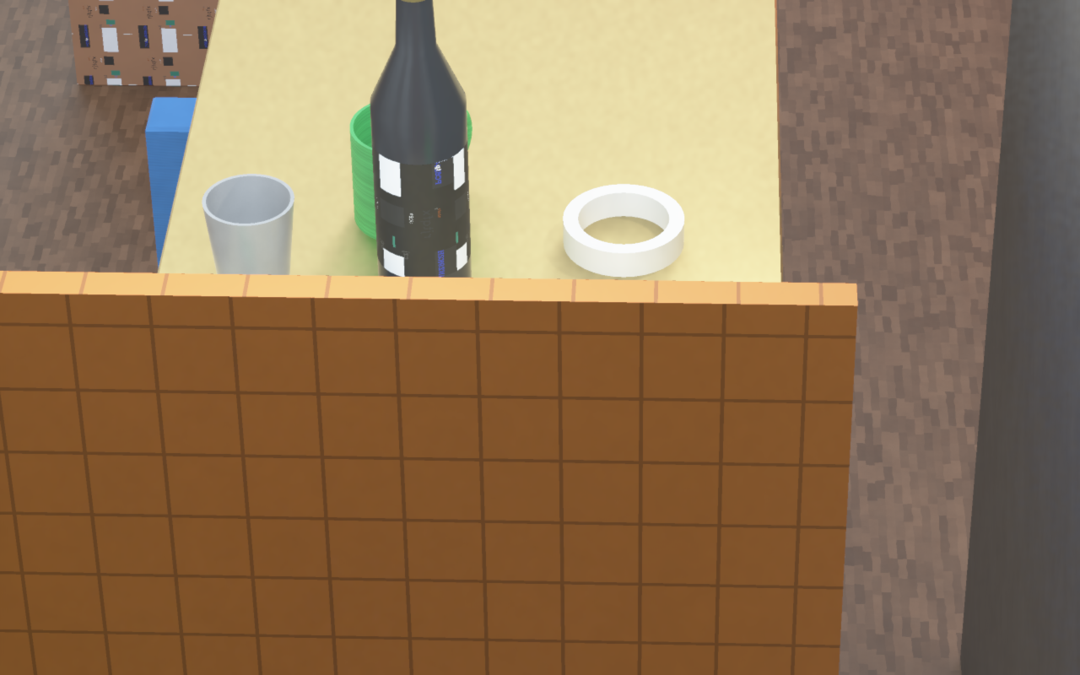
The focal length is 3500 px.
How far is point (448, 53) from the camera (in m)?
3.152
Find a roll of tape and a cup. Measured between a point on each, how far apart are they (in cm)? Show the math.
Roll of tape: pixel (618, 254), depth ~ 285.7 cm
Cup: pixel (250, 224), depth ~ 274.4 cm
Offset in the image plane ~ 29.2 cm
Depth offset = 285.7 - 274.4 = 11.3 cm
Distance = sqrt(offset in the image plane**2 + depth offset**2) = sqrt(29.2**2 + 11.3**2) = 31.3 cm
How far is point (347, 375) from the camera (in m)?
1.867
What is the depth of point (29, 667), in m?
2.002
